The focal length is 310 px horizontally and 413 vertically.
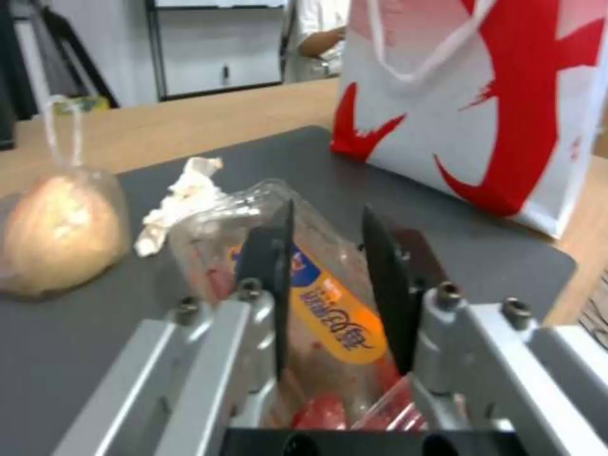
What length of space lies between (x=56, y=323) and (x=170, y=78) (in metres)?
2.86

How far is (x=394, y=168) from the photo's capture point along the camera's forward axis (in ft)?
1.27

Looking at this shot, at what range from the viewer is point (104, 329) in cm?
20.6

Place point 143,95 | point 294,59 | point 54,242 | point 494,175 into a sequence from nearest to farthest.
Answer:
point 54,242 < point 494,175 < point 294,59 < point 143,95

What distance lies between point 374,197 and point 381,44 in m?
0.12

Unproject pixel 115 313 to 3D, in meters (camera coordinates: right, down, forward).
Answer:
(-0.133, 0.044, 0.216)

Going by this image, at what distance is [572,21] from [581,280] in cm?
16.5

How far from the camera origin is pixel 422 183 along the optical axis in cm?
37.9

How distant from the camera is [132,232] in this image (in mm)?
284

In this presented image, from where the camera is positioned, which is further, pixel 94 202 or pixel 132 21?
pixel 132 21

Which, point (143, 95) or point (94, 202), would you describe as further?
point (143, 95)

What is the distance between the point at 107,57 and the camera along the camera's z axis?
2.31 m

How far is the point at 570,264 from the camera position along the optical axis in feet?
0.95

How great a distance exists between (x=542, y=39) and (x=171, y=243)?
0.33 meters

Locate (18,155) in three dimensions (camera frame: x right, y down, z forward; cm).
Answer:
(-37.6, -7.4, 40.1)

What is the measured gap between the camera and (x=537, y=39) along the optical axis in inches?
9.61

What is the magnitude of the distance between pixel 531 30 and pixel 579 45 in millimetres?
39

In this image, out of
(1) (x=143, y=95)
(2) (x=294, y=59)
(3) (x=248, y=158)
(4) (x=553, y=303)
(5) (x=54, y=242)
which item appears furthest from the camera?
(1) (x=143, y=95)

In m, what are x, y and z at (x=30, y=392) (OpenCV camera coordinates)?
(-0.155, 0.069, 0.172)

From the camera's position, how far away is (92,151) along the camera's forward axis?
425 millimetres

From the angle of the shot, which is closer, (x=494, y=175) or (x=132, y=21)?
(x=494, y=175)

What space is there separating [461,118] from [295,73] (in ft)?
6.45

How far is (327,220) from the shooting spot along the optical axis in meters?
0.32
